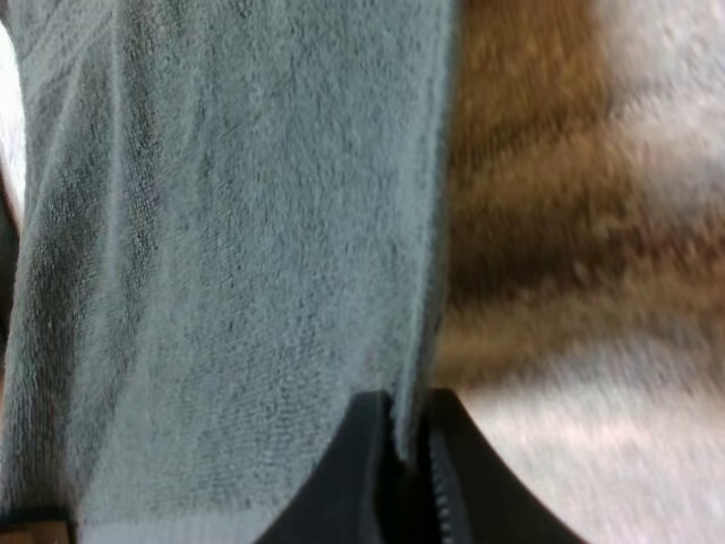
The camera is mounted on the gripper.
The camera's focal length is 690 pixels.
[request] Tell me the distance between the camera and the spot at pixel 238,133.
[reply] 230 mm
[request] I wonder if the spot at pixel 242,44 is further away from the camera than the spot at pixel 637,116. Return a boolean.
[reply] true
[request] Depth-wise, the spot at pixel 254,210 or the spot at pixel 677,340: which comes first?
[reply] the spot at pixel 677,340
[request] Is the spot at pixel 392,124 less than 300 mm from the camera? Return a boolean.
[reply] true
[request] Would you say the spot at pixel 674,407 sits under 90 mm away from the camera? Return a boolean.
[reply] false
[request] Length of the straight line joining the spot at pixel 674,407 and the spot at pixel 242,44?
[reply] 165 mm
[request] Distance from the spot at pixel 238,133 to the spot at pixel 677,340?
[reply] 148 mm
